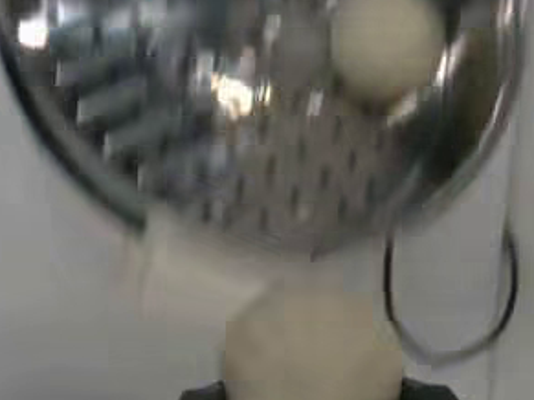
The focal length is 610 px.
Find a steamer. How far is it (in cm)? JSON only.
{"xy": [248, 77], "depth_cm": 36.9}
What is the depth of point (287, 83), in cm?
37.8
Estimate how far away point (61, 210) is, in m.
0.471
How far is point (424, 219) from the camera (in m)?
0.328
